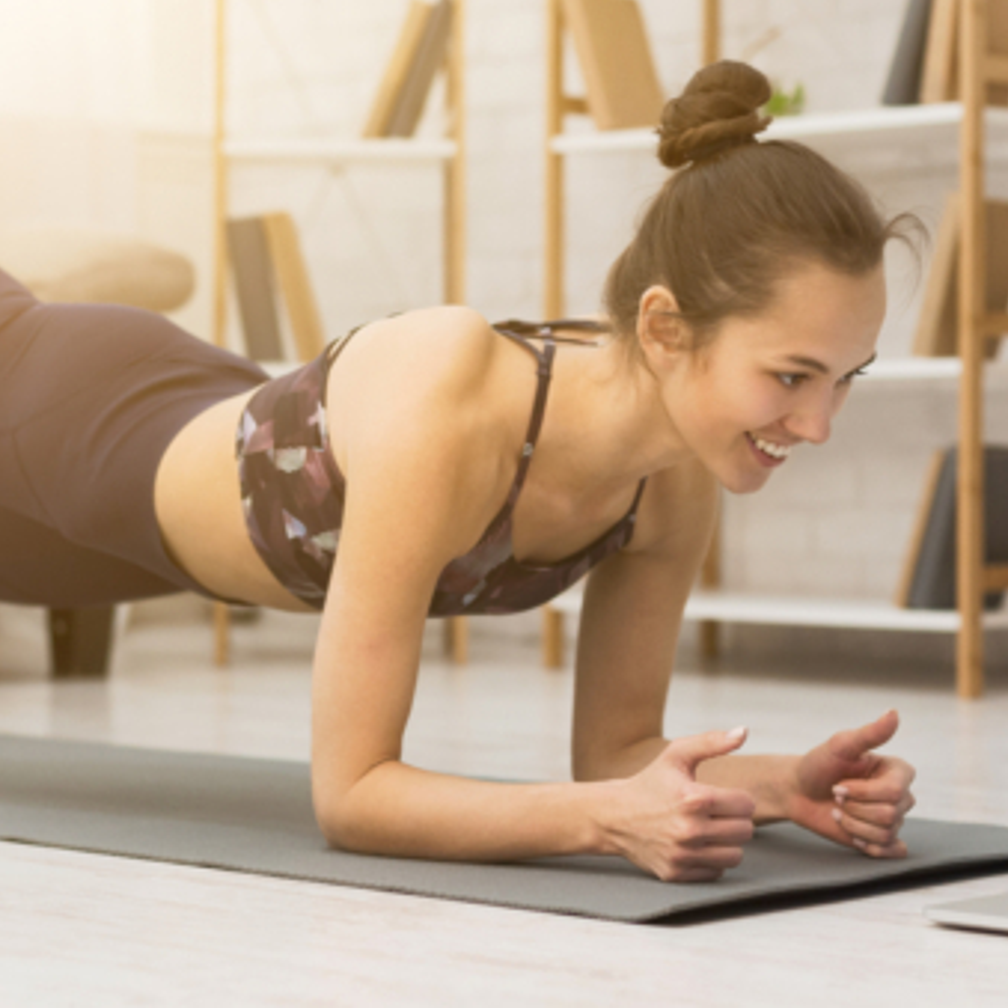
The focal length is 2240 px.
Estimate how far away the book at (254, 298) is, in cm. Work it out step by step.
Endpoints: (243, 217), (268, 361)
Actual span ≈ 23.9 cm
Span in pixels = √((268 - 243)² + (361 - 217)²) = 146 px
Distance = focal length · actual span / span in pixels = 2240 · 23.9 / 146 = 366.7 cm
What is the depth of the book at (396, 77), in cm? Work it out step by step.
Endpoints: (425, 0), (371, 139)
Actual span ≈ 24.0 cm
Span in pixels = √((425 - 371)² + (139 - 0)²) = 149 px
Distance = focal length · actual span / span in pixels = 2240 · 24.0 / 149 = 360.8 cm
